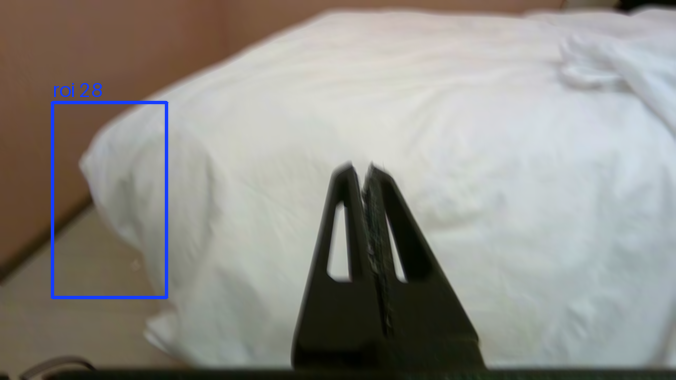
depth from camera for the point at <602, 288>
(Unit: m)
0.496
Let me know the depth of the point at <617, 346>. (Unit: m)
0.490
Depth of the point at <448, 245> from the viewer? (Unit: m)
0.467
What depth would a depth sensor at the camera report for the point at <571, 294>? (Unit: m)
0.487
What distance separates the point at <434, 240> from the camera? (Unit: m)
0.467
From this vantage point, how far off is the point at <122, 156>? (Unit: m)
0.566
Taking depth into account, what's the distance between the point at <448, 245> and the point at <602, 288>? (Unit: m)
0.245
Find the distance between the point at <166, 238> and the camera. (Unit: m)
0.527
